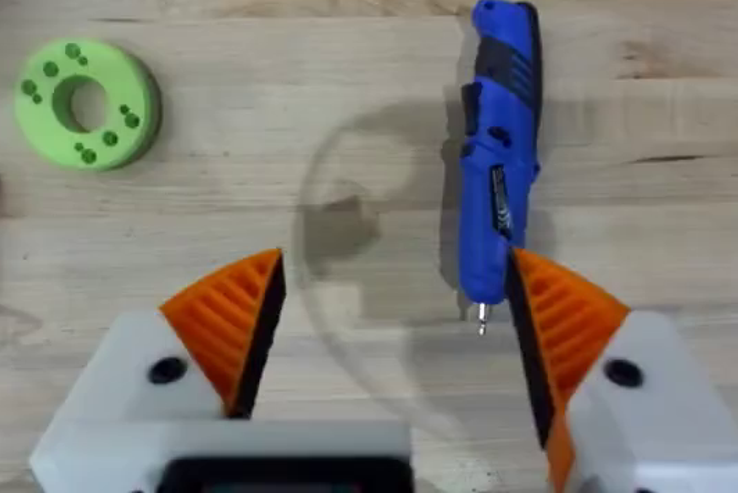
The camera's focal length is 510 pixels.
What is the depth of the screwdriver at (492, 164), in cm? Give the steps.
Actual size ≈ 5.3 cm
Endpoints: (459, 163), (538, 167)
Size in pixels = √((538 - 459)² + (167 - 163)²) = 79 px
Distance = focal length × actual size / size in pixels = 510 × 5.3 / 79 = 34.2 cm
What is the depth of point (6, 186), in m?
0.362
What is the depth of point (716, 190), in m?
0.381
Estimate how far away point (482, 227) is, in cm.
33.7
